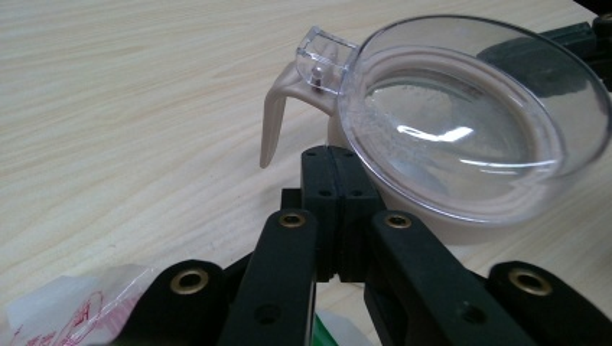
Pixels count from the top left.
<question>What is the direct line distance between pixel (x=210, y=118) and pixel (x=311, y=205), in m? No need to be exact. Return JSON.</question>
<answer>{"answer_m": 0.16}</answer>
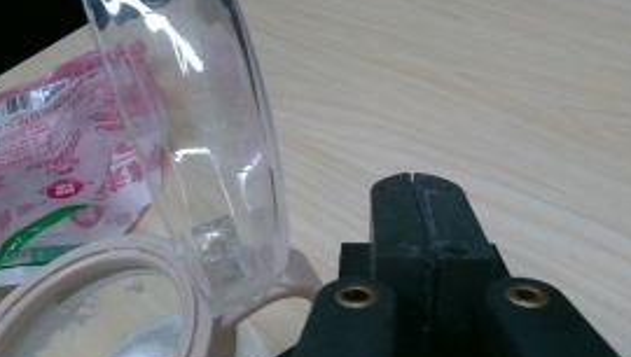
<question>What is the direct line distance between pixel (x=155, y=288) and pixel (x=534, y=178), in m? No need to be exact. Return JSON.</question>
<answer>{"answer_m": 0.19}</answer>
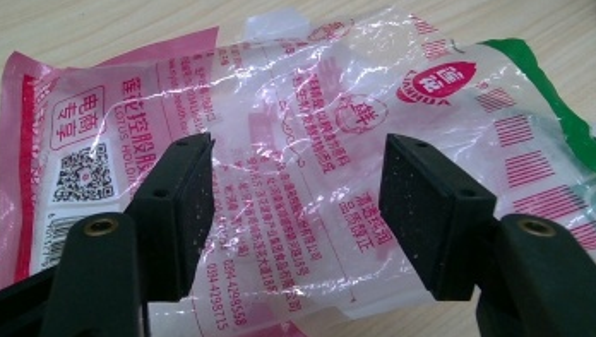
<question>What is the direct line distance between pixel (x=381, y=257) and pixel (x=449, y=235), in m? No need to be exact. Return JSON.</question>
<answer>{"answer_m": 0.03}</answer>
